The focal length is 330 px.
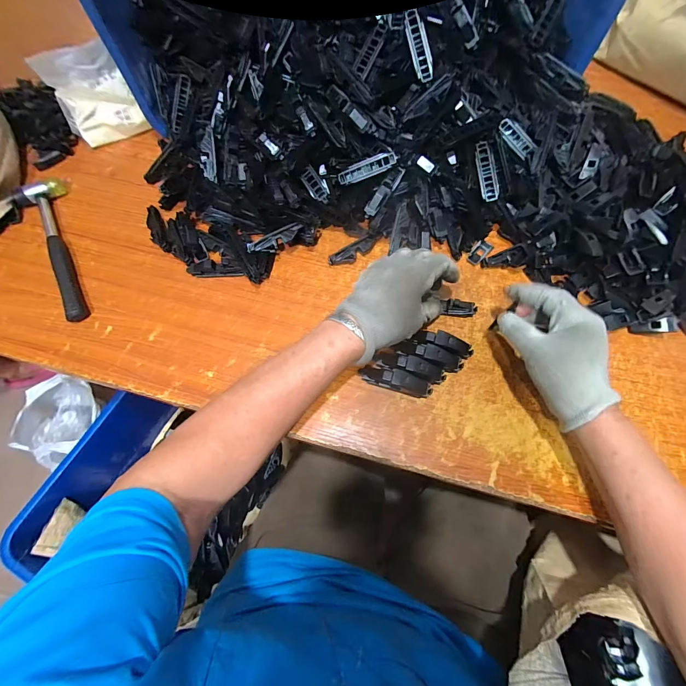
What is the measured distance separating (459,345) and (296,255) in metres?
0.241

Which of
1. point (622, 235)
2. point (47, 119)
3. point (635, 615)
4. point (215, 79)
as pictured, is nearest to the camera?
point (635, 615)

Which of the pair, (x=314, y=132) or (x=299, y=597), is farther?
(x=314, y=132)

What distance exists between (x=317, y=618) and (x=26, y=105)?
34.12 inches

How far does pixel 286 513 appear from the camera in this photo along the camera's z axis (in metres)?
0.430

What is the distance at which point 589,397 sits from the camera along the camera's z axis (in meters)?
0.281

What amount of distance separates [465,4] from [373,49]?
137 millimetres

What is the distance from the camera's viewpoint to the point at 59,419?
2.717ft

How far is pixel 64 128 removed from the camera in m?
0.511

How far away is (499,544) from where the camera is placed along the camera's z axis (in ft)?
1.333

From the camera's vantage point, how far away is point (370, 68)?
0.404 metres

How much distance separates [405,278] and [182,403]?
28.0cm

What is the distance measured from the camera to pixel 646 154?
0.408m

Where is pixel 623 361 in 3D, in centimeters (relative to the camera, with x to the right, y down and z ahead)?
(32.5, 2.2, 38.1)

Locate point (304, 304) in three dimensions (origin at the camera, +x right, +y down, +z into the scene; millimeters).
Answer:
(-49, -49, 418)

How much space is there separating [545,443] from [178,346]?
0.427 meters

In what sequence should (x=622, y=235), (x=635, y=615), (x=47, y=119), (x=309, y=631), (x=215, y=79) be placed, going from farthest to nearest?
(x=47, y=119), (x=215, y=79), (x=622, y=235), (x=309, y=631), (x=635, y=615)

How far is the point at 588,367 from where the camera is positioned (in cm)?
28.9

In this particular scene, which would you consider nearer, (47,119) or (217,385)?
(217,385)

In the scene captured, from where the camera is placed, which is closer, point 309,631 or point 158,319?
point 309,631

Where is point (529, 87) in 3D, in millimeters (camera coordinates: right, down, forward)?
(238, -325, 419)

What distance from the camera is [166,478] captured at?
24.7 cm

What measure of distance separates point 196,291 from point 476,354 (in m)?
0.358
